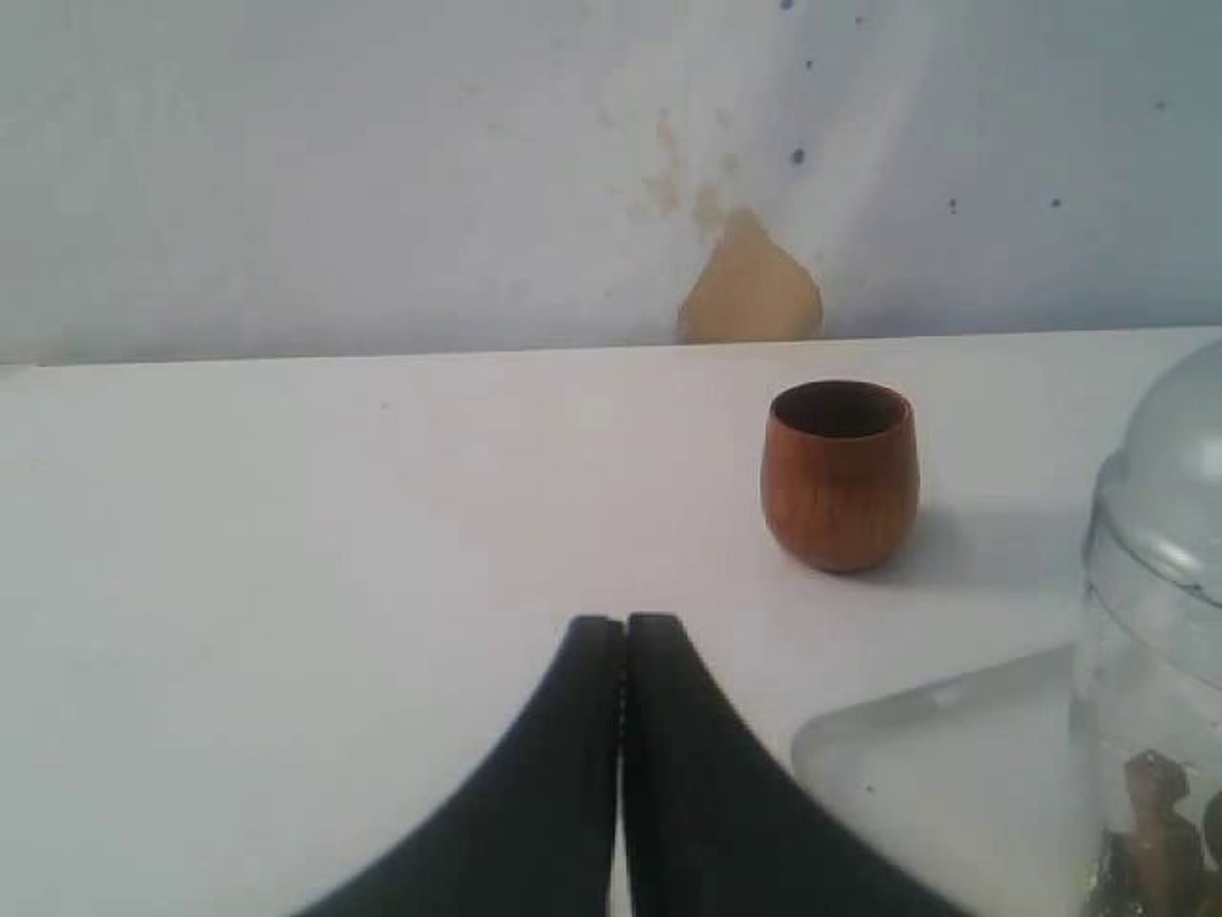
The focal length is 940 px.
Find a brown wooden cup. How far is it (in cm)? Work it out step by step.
Position in the image: (841, 474)
Opposite edges: (840, 381), (840, 574)
Span in the image = 574 - 381 = 193 px
Actual span ≈ 9.2 cm
Distance = focal length × actual span / span in the image = 940 × 9.2 / 193 = 44.8 cm
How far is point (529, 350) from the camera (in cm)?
73.7
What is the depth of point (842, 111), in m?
0.620
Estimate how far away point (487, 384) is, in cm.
66.5
